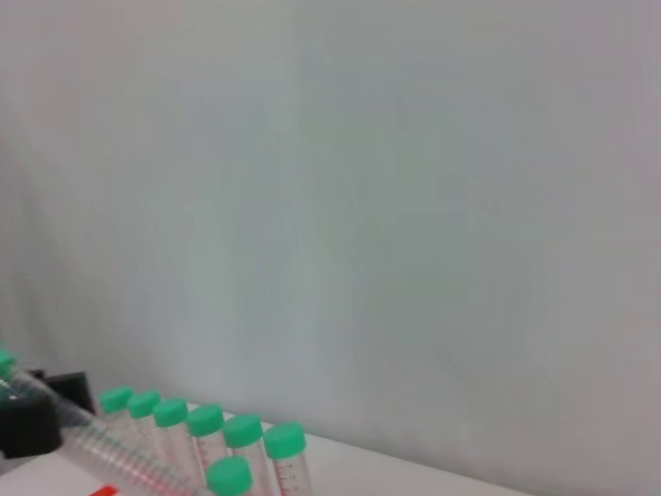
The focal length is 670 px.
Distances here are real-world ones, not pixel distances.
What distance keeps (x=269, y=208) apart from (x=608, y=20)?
279 millimetres

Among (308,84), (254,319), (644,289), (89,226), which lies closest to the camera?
(644,289)

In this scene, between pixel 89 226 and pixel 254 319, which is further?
pixel 89 226

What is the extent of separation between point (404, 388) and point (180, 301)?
0.259 meters

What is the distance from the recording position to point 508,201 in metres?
0.389

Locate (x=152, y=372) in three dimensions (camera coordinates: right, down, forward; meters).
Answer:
(-0.190, 0.134, 0.723)

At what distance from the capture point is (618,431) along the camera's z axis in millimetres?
385

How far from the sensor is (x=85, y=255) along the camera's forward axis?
0.743 meters

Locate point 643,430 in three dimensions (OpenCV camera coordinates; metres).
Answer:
(0.173, 0.101, 0.375)

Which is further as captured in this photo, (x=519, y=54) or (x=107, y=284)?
(x=107, y=284)

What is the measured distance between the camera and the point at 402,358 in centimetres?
47.6

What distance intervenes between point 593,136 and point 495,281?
10.4 cm

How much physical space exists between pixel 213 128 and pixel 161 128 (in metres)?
0.072

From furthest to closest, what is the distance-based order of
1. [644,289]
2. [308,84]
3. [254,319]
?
1. [254,319]
2. [308,84]
3. [644,289]

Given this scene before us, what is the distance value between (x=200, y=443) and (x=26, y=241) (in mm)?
537

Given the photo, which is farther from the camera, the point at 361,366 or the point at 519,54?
the point at 361,366

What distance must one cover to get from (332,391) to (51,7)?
17.57 inches

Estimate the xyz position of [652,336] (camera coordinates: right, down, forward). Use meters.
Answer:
(0.169, 0.046, 0.358)

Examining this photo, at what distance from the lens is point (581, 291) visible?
1.233ft

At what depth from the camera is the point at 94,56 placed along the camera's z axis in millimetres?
627

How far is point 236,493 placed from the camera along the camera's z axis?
1.018 feet

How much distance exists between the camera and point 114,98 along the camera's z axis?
0.625 m

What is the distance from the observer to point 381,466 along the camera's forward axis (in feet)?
1.648
